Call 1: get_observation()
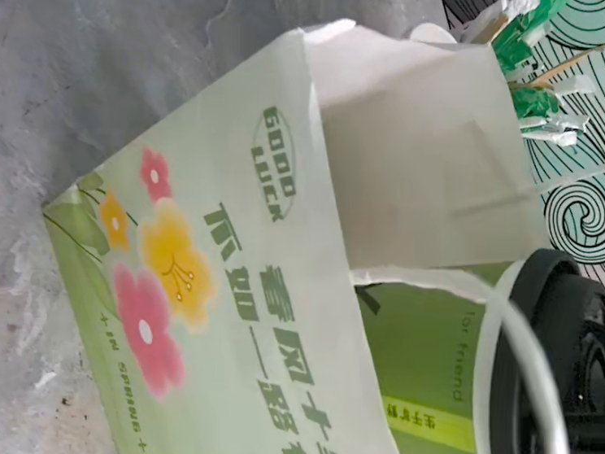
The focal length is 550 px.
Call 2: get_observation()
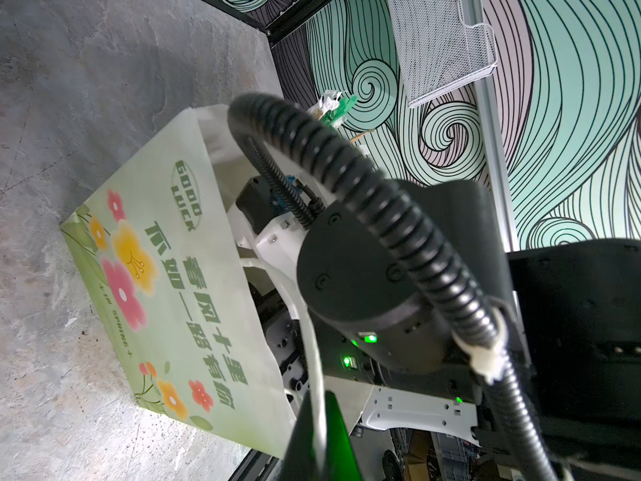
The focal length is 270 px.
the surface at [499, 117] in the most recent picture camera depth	56 cm
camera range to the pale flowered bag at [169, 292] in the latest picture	19 cm
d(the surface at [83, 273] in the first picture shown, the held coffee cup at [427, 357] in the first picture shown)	24 cm
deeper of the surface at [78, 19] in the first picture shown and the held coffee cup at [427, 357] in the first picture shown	the surface at [78, 19] in the first picture shown
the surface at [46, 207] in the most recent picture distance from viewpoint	27 cm
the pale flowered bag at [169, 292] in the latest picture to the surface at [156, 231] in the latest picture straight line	4 cm
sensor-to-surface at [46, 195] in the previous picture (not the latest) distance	39 cm
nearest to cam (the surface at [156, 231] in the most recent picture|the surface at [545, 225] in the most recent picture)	the surface at [156, 231] in the most recent picture
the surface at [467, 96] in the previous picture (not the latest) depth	24 cm
